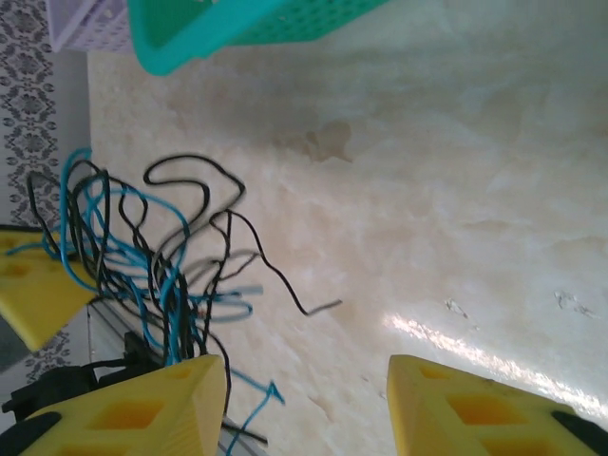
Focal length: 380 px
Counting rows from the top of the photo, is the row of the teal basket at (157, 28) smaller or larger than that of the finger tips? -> smaller
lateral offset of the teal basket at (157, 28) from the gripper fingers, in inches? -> left: 3.0 inches
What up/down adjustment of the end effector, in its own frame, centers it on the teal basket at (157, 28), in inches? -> up: 3.3 inches
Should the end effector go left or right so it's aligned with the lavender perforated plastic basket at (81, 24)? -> left
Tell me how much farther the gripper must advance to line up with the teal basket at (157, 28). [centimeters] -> roughly 15.3 centimeters
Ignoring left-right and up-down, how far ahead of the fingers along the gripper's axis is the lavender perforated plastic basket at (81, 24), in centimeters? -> roughly 32.6 centimeters
